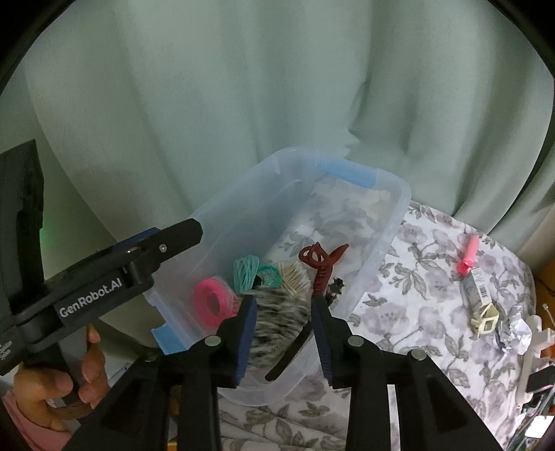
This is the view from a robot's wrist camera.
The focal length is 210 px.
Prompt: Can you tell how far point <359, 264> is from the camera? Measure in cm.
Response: 35.6 cm

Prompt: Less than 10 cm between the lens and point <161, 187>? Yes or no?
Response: No

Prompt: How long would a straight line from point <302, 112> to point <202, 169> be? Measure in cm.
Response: 21.1 cm

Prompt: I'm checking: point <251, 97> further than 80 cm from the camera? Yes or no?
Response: No

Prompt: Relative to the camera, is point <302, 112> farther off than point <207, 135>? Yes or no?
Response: Yes

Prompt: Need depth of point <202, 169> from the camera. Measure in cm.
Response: 29.6 cm

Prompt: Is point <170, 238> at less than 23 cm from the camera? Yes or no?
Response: Yes

